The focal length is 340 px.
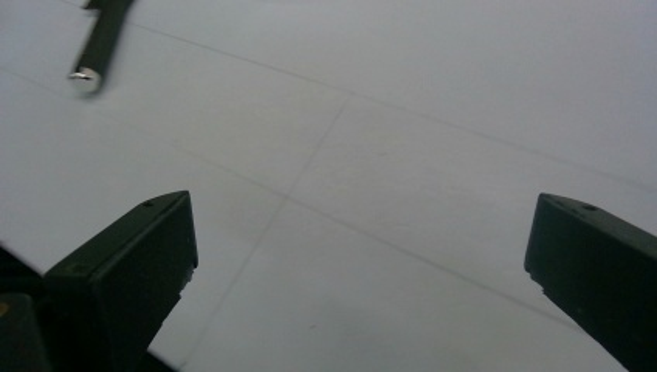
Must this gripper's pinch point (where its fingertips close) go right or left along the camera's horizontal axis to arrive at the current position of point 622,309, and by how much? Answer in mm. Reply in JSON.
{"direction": "right", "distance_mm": 48}

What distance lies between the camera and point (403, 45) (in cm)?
26.1

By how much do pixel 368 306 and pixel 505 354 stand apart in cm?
6.9

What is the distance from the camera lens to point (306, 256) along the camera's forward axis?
0.635 feet

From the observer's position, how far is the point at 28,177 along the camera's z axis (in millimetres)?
238

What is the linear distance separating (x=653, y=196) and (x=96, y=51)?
398mm

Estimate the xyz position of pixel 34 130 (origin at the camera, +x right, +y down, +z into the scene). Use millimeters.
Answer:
(-226, -42, 258)

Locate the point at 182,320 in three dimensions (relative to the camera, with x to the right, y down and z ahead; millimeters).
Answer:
(-80, 74, 184)

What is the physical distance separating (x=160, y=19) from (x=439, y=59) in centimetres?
25.0

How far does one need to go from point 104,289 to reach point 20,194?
249 millimetres

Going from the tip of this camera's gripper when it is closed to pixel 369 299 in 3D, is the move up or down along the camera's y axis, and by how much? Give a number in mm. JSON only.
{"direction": "down", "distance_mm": 54}

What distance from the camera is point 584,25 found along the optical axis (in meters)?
0.254

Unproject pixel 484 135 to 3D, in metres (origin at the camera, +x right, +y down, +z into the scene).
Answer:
(0.102, -0.032, 0.219)

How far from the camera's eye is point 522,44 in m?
0.251

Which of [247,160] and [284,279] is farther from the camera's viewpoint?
[247,160]

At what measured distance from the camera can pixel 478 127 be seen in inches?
8.73

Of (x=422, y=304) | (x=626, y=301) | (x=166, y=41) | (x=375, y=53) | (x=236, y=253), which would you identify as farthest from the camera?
(x=166, y=41)

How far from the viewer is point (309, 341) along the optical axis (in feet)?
0.568

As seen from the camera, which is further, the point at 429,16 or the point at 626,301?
the point at 429,16

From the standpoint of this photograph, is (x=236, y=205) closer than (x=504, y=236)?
No

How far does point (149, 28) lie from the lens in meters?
0.302

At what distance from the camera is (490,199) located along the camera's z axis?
0.652 ft

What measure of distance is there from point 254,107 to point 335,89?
0.199 feet

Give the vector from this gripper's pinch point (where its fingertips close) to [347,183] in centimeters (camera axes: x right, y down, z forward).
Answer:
(0.4, -0.8, 10.0)

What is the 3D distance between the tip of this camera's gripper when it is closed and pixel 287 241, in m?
0.096

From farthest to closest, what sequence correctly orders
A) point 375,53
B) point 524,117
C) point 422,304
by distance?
point 375,53
point 524,117
point 422,304

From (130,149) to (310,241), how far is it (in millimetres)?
150
